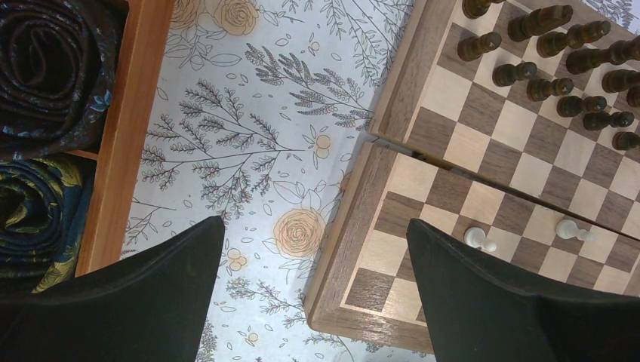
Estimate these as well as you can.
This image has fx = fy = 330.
depth at the spot at [268, 317] = 26cm
the spot at [529, 56] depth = 23cm
distance from the spot at [44, 237] to the spot at [529, 56] = 34cm
